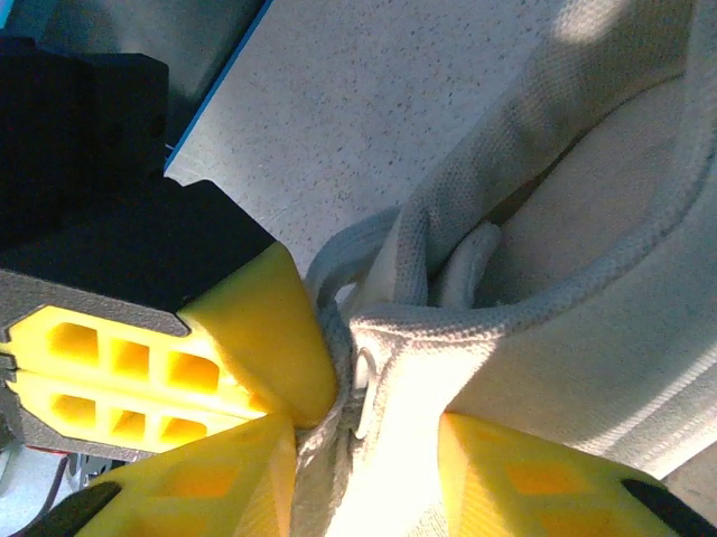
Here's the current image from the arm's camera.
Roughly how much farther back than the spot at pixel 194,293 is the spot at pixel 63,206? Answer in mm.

The spot at pixel 63,206 is more remote from the camera than the spot at pixel 194,293 by 21mm.

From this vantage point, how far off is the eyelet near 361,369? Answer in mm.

The eyelet near 361,369 is at a depth of 97mm.

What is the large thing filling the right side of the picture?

A pale fabric item with an opening

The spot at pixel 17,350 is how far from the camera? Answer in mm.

The camera sees the spot at pixel 17,350 at a depth of 85mm.

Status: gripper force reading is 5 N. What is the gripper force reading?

5 N

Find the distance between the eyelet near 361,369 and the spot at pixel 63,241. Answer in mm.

Straight-line distance, the eyelet near 361,369 to the spot at pixel 63,241: 65mm.

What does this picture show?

Yellow and black gripper parts are close around a pale fabric item with a padded edge, above a speckled grey surface.

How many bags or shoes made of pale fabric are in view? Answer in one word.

One

